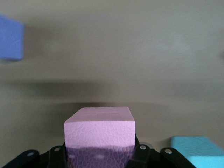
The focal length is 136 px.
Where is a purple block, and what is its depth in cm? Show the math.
Pixel: (10, 37)
Endpoints: (12, 19), (12, 59)
Apparent span = 59 - 19 = 40 px
Actual span ≈ 6.1 cm
Distance = focal length × actual span / apparent span = 136 × 6.1 / 40 = 20.7 cm
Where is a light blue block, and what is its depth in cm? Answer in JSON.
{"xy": [197, 151], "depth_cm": 20.6}
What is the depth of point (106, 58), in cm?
23.5
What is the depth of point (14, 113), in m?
0.256
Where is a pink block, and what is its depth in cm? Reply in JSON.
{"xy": [99, 122], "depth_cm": 10.6}
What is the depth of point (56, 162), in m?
0.088
